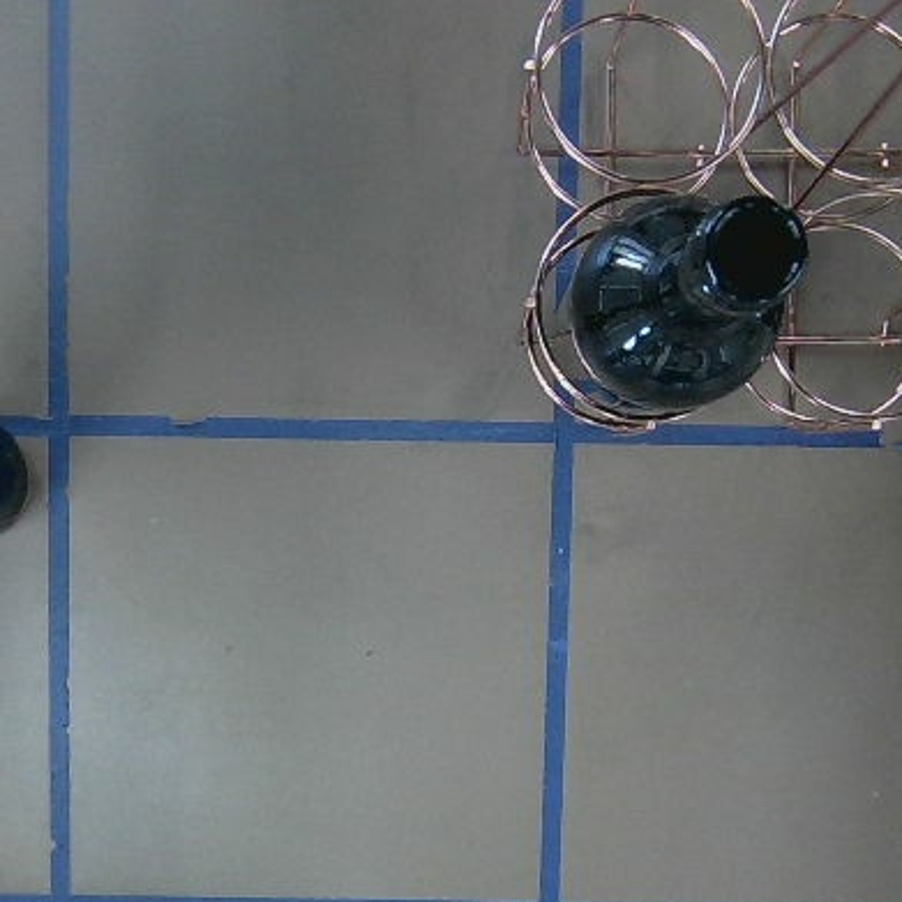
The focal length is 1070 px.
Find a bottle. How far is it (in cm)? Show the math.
Position in the image: (693, 331)
Edges: (687, 197), (687, 407)
Span in the image = 407 − 197 = 210 px
True span ≈ 6.8 cm
Distance from the camera = focal length × true span / span in the image = 1070 × 6.8 / 210 = 34.6 cm
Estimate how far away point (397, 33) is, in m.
0.503
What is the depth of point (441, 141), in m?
0.507
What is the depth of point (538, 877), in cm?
53.5
